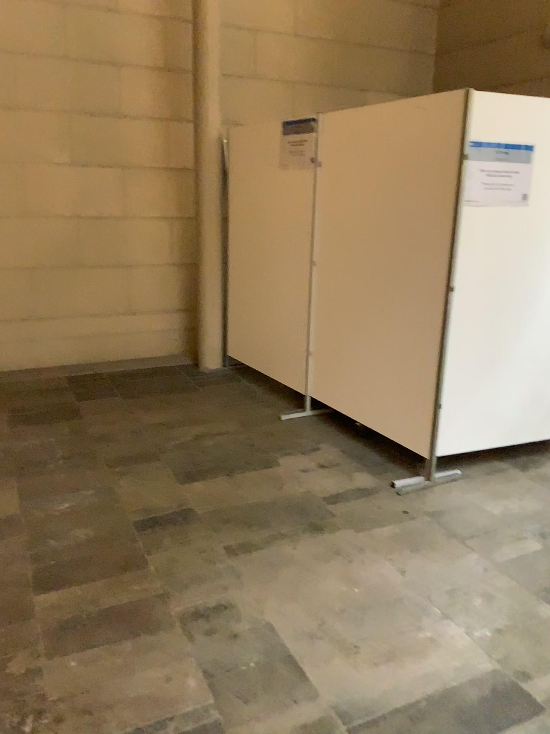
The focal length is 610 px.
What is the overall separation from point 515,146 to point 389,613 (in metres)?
2.22

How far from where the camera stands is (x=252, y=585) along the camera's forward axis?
2377 millimetres

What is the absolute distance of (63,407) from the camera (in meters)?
4.20

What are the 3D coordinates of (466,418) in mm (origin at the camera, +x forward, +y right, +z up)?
(3293, 1033, -291)

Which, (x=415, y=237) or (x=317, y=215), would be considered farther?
(x=317, y=215)

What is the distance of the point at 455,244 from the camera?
2.97 m

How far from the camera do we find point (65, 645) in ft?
6.70

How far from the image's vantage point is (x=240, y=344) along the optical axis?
4918 millimetres

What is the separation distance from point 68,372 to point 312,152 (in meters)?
2.62

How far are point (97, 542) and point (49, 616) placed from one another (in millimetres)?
481

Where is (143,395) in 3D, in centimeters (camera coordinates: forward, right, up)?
(449, -98, -23)

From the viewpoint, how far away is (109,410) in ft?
13.8

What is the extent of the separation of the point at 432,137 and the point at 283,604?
7.26 feet

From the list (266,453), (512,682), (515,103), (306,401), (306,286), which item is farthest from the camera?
(306,401)

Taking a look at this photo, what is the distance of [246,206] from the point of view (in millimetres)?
4574

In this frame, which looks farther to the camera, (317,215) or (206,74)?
(206,74)

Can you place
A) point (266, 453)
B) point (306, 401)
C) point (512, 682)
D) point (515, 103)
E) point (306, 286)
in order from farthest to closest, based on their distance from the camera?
point (306, 401), point (306, 286), point (266, 453), point (515, 103), point (512, 682)

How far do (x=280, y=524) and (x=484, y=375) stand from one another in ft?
4.46

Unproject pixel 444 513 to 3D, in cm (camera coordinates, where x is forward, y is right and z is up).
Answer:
(295, 82, -72)

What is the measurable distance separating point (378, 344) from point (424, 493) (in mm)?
863

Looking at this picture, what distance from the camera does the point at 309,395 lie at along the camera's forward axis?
13.8ft

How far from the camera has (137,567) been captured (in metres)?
2.47

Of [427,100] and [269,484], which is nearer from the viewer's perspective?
[427,100]
